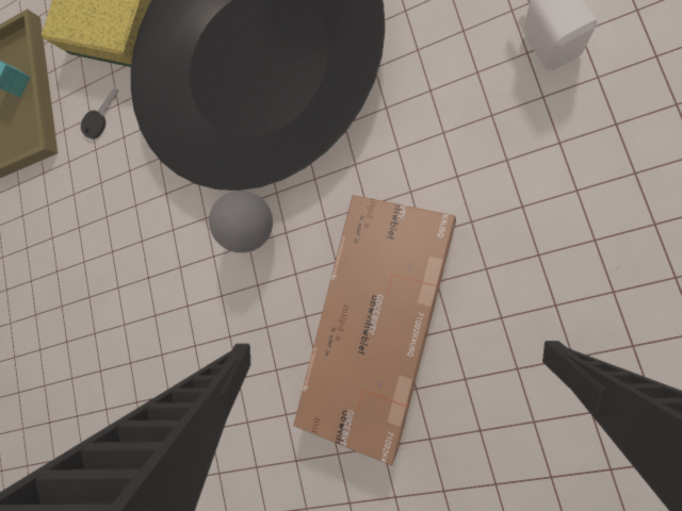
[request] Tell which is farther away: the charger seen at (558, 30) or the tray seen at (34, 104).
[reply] The more distant is the tray.
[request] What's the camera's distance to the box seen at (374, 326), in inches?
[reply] Estimated at 9.6 in.
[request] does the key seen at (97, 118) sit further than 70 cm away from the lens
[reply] no
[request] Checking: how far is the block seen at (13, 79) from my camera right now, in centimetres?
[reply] Roughly 36.6 cm from the viewpoint.
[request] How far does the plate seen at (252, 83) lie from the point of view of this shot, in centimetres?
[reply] That's 30.4 cm.
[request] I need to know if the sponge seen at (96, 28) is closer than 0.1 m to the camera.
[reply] no
